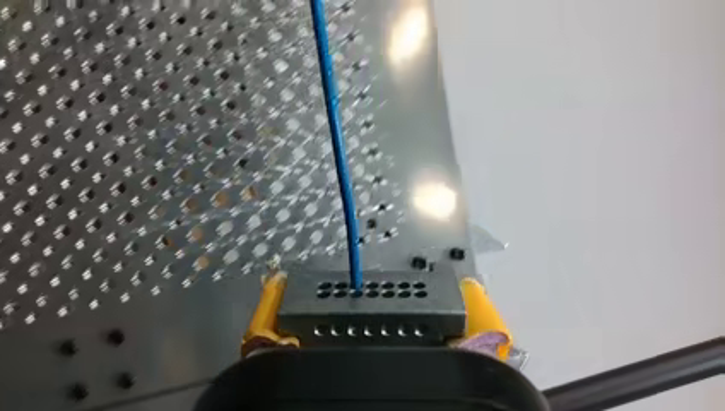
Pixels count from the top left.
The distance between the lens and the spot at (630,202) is 43.1 cm.
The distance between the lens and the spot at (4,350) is 33.3 cm.
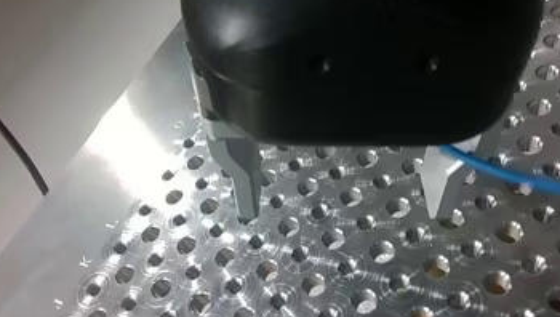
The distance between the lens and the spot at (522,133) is 19.0 cm.
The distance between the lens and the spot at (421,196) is 18.7 cm.
